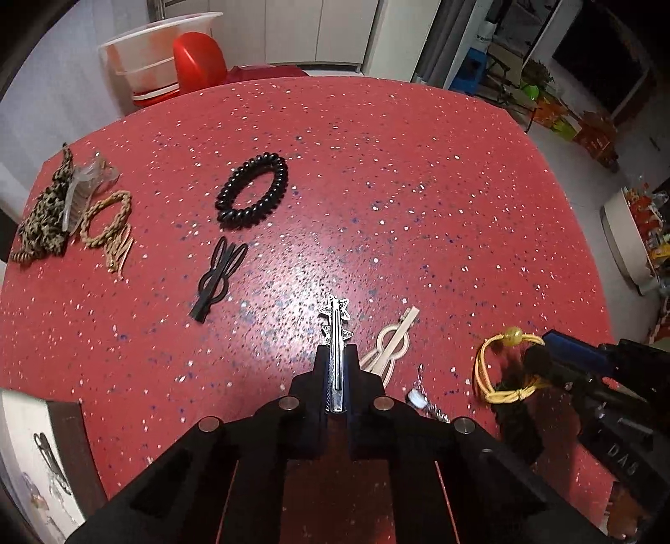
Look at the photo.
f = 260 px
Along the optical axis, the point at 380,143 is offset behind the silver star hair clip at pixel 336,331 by 2.5 inches.
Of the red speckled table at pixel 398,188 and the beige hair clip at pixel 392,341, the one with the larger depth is the red speckled table.
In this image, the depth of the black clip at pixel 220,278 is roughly 5.7 inches.
